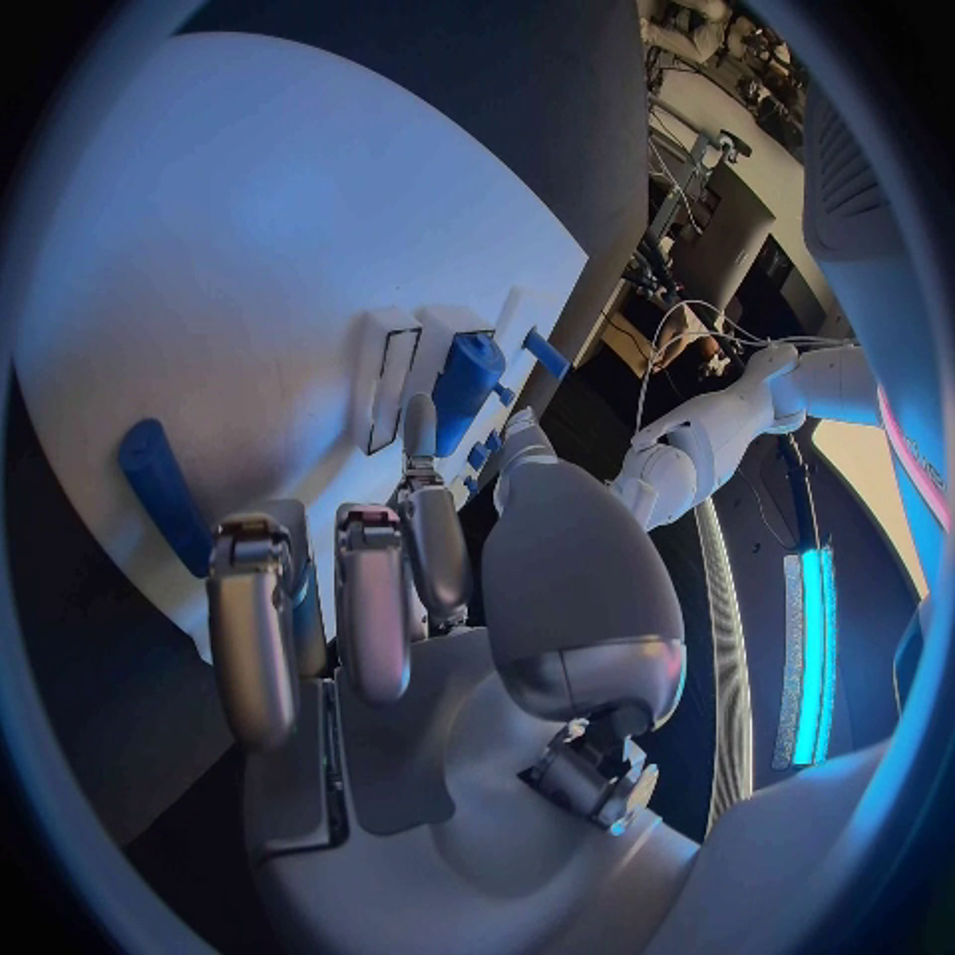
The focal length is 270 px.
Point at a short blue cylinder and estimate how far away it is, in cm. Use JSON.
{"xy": [476, 363], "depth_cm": 12.0}
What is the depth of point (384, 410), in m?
0.119
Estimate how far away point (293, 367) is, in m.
0.078
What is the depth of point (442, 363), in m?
0.121
